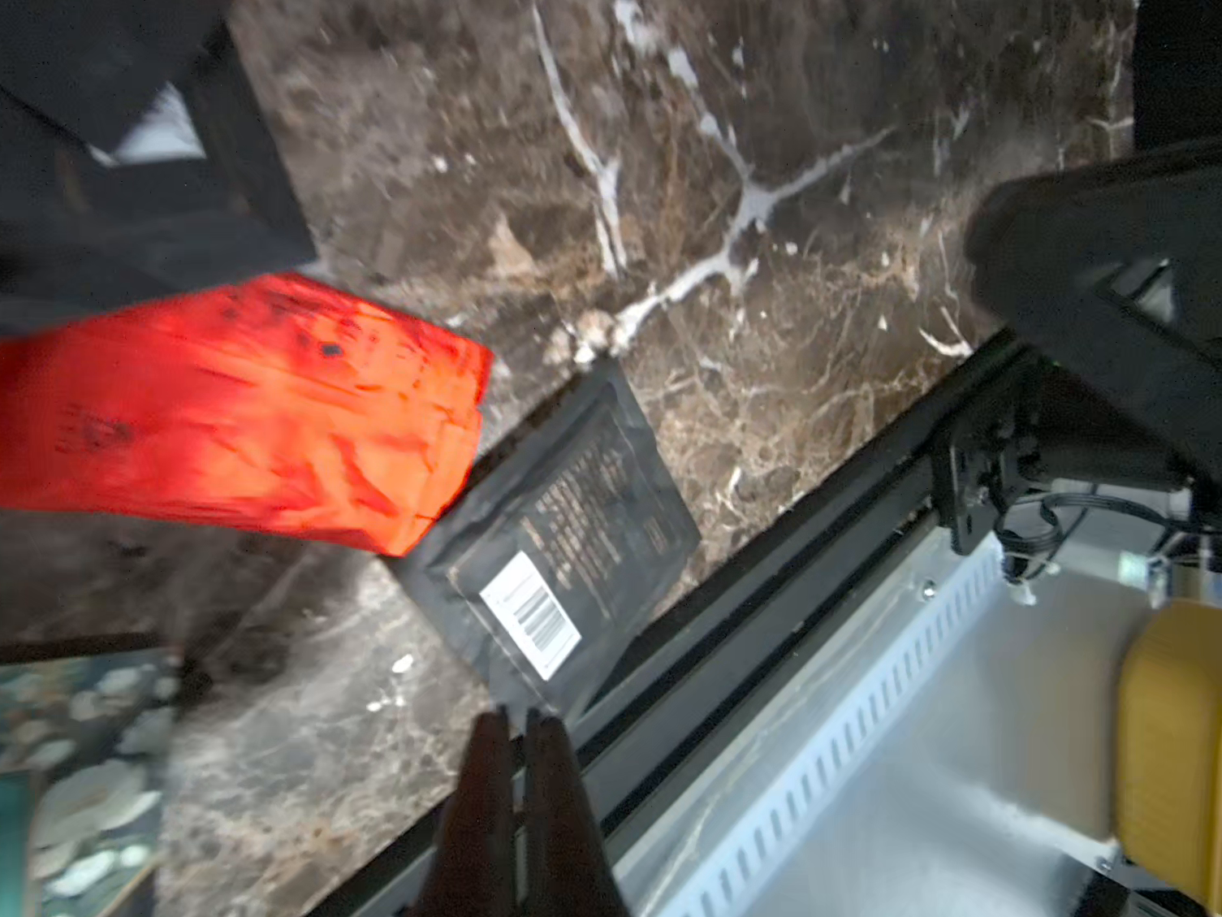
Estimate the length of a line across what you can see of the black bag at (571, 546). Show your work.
Physical span ≈ 8.7 cm
Edge pixels: (460, 658), (661, 458)
Span in the image = √((661 − 460)² + (658 − 458)²) = 284 px
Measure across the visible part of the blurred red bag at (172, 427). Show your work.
Physical span ≈ 4.0 cm
Edge pixels: (161, 519), (189, 294)
Span in the image = √((189 − 161)² + (519 − 294)²) = 227 px
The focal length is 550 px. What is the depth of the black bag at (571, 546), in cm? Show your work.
Distance = focal length × physical span ÷ span in the image = 550 × 8.7 ÷ 284 = 16.8 cm
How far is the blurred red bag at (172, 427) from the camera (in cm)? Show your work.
Distance = focal length × physical span ÷ span in the image = 550 × 4.0 ÷ 227 = 9.7 cm
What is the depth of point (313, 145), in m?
0.121
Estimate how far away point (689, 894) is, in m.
0.212
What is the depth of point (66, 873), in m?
0.109
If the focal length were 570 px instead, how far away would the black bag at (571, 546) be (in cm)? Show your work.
Distance = focal length × physical span ÷ span in the image = 570 × 8.7 ÷ 284 = 17.5 cm
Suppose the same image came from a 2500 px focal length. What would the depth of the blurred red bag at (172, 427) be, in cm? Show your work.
Distance = focal length × physical span ÷ span in the image = 2500 × 4.0 ÷ 227 = 44.1 cm
